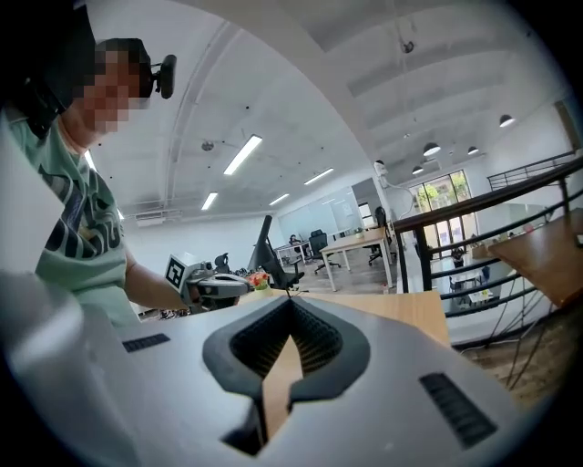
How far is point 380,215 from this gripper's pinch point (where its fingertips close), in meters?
3.057

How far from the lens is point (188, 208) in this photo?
4198mm

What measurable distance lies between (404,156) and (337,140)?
12.800 feet

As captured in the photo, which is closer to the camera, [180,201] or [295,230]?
[180,201]

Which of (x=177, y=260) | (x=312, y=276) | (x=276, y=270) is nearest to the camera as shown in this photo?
(x=177, y=260)

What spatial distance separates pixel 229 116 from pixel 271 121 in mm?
973

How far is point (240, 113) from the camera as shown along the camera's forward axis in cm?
213.3

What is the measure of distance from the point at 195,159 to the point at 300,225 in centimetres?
482.6

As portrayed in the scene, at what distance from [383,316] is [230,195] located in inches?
254.52

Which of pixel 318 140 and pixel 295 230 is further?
pixel 295 230

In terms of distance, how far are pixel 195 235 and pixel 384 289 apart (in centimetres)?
585.4

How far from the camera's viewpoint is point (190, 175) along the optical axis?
3.356m

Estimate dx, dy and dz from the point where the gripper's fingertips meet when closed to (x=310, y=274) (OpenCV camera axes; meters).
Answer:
(0.494, 1.133, 3.524)

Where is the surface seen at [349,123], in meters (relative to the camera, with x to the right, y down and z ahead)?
(0.657, -1.232, 1.284)

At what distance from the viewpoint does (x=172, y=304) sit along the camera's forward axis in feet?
0.835

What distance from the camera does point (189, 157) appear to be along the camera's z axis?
267.5 cm

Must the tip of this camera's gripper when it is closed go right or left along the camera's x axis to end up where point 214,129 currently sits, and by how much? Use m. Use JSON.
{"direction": "left", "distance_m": 1.621}

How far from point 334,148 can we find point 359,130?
140.17 inches

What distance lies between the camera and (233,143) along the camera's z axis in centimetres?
292.4

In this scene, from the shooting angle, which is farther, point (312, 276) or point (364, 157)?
point (364, 157)

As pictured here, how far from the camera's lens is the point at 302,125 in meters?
3.029

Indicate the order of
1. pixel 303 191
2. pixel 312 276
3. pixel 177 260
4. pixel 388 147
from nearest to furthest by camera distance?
pixel 177 260 → pixel 312 276 → pixel 388 147 → pixel 303 191

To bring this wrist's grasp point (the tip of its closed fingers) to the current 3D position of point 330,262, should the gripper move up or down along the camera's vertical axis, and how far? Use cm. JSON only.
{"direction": "down", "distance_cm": 81.9}

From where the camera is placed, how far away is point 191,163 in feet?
9.602

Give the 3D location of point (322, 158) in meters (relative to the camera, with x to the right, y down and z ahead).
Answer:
(1.212, -2.861, 5.016)

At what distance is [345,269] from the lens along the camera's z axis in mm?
3071

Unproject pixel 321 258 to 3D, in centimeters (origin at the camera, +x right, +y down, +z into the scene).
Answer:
(73.5, 71.6, 342.8)
